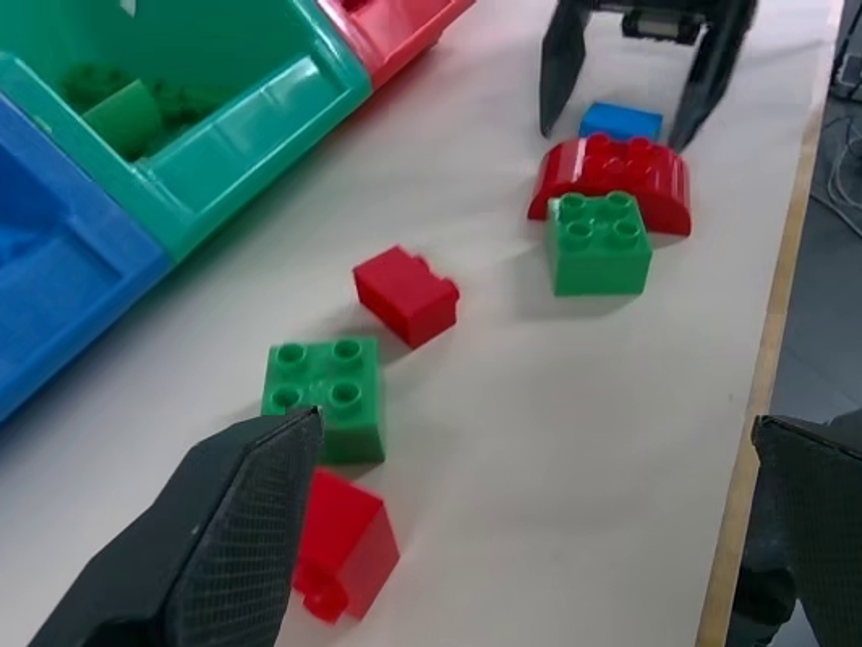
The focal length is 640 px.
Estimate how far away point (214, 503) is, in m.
0.067
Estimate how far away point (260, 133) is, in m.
0.245
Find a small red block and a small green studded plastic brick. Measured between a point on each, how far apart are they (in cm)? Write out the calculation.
Small red block: pixel (401, 291), depth ≈ 21.7 cm
Small green studded plastic brick: pixel (336, 377), depth ≈ 18.7 cm
Difference across the image ≈ 3.3 cm
Depth difference = 21.7 - 18.7 = 3.0 cm
Straight-line distance = √(difference across the image² + depth difference²) = √(3.3² + 3.0²) = 4.5 cm
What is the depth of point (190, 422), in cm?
19.9
